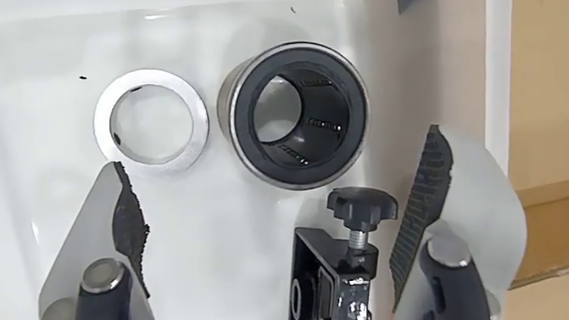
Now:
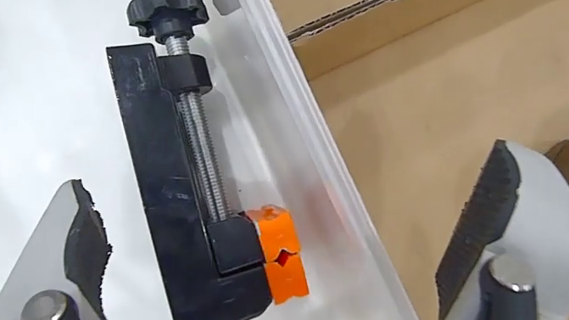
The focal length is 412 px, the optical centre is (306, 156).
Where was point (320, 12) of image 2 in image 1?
hidden
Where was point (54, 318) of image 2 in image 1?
on the gripper
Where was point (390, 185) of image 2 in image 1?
out of view
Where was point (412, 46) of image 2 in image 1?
hidden
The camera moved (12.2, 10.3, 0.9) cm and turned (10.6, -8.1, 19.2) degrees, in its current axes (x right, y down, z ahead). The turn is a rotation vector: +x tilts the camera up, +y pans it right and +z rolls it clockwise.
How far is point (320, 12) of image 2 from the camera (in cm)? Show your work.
Match in image 1: hidden, so can't triangulate
Depth by eye ≈ 21.2 cm
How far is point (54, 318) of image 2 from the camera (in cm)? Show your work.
Match in image 1: it moves with the camera, so can't triangulate
Depth by eye ≈ 7.5 cm
